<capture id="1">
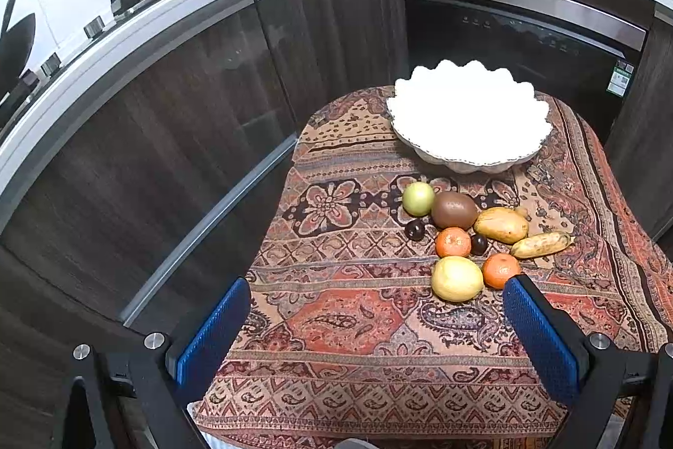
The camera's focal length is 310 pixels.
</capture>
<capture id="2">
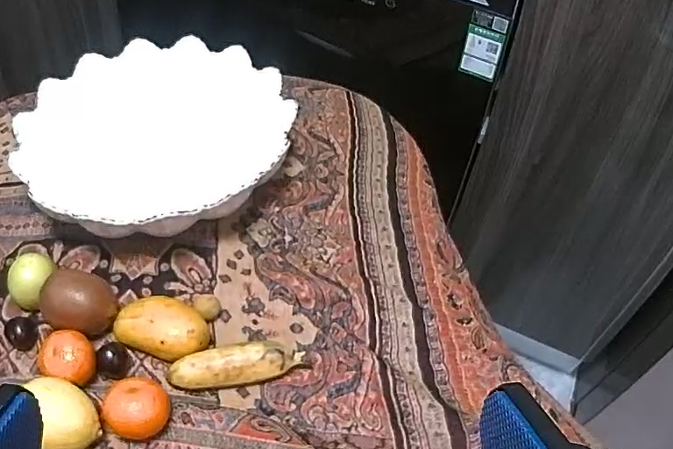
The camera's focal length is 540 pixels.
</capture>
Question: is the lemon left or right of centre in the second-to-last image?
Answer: Right.

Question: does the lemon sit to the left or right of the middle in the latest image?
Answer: Left.

